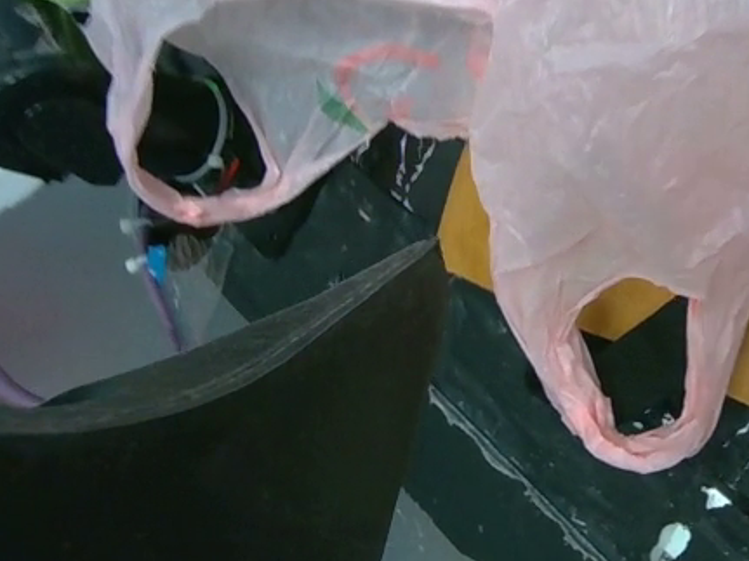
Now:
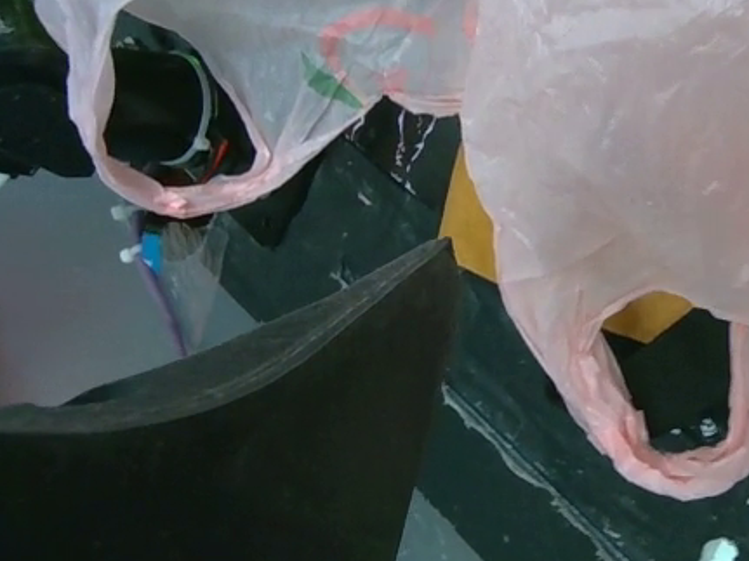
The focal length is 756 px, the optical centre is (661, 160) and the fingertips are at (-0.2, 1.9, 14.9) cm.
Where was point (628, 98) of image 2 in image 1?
[607, 111]
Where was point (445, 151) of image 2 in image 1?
[443, 173]
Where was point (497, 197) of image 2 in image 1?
[496, 197]
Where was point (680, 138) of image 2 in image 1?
[647, 143]
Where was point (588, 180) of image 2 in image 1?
[573, 178]
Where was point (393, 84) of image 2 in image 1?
[399, 110]
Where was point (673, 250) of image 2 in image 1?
[640, 236]
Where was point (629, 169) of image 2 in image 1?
[606, 168]
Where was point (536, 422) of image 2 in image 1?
[513, 420]
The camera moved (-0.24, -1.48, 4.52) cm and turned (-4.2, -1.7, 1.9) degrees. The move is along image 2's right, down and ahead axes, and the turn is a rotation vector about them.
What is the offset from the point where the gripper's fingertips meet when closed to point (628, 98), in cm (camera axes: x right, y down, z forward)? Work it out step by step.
Same point in image 1: (607, 111)
Lens distortion: small
Without the rotation = (607, 111) rotated by (4.2, 1.7, -1.9) degrees = (627, 57)
Shift in y = 57 - 98 = -41 px
Pixels from centre = 57 - 160 = -103 px
Depth = (focal length * move down - pixels from centre * move ahead) / shift = (756 * (-1.48) - (-103) * 4.52) / (-41) = (-1118.88 - (-465.56)) / (-41) = -653.32 / (-41) = 15.9 cm
Right of the camera = (x - centre x) * depth / focal length = (628 - 661) * 15.9 / 756 = -0.7 cm
Down from the camera = (y - centre y) * depth / focal length = (98 - 160) * 15.9 / 756 = -1.3 cm
From the fingertips = (right, down, depth) - fingertips = (-0.7, -1.3, 15.9) - (-0.2, 1.9, 14.9) = (-0.5, -3.2, 1.0) cm
Would closing now pinch that exact spot? no
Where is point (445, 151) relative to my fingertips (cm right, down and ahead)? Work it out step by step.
Same point in image 1: (443, 173)
Lens distortion: small
Without the rotation = (443, 173) rotated by (4.2, 1.7, -1.9) degrees = (467, 124)
Shift in y = 124 - 151 = -27 px
Pixels from centre = 124 - 160 = -36 px
Depth = (focal length * move down - pixels from centre * move ahead) / shift = (756 * (-1.48) - (-36) * 4.52) / (-27) = (-1118.88 - (-162.72)) / (-27) = -956.16 / (-27) = 35.4 cm
Right of the camera = (x - centre x) * depth / focal length = (445 - 661) * 35.4 / 756 = -10.1 cm
Down from the camera = (y - centre y) * depth / focal length = (151 - 160) * 35.4 / 756 = -0.4 cm
From the fingertips = (right, down, depth) - fingertips = (-10.1, -0.4, 35.4) - (-0.2, 1.9, 14.9) = (-9.9, -2.3, 20.5) cm
Would closing now pinch that exact spot? no
